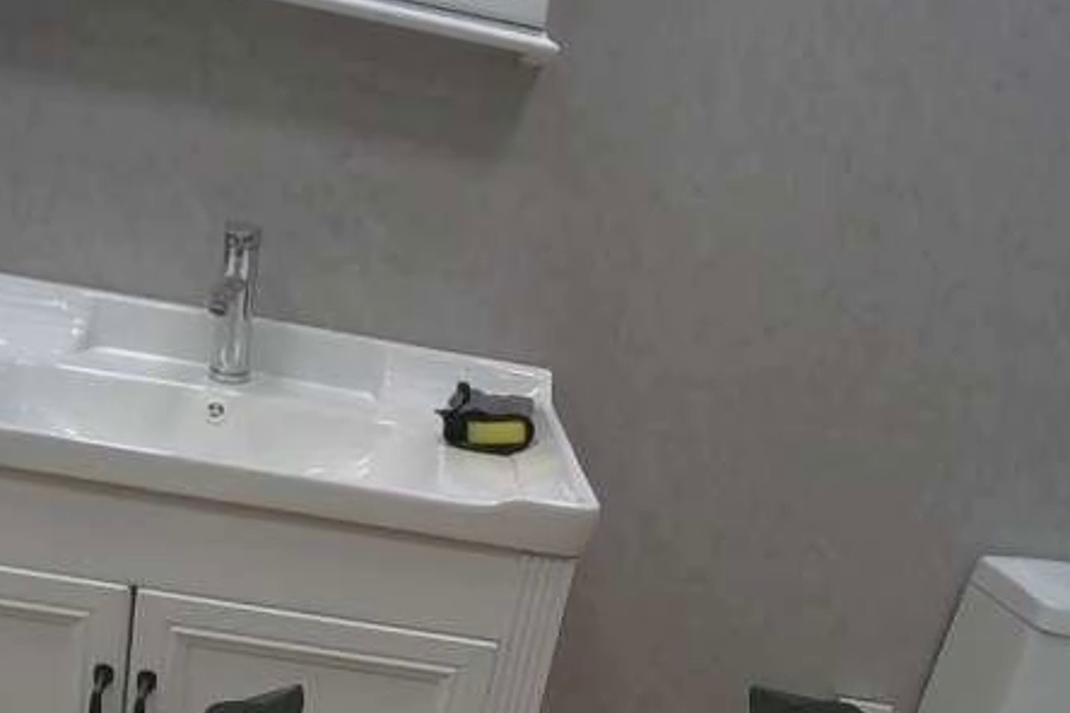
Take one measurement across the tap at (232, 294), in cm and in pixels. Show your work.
Actual span ≈ 19.2 cm
Endpoints: (226, 382), (238, 226)
Span in pixels = √((238 − 226)² + (382 − 226)²) = 156 px
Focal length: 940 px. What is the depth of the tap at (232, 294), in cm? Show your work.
Depth = focal length × actual span ÷ span in pixels = 940 × 19.2 ÷ 156 = 115.7 cm
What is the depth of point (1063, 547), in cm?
139.3
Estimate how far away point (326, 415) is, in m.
1.143
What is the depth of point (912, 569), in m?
1.393
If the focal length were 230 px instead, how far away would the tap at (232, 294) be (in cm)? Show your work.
Depth = focal length × actual span ÷ span in pixels = 230 × 19.2 ÷ 156 = 28.3 cm
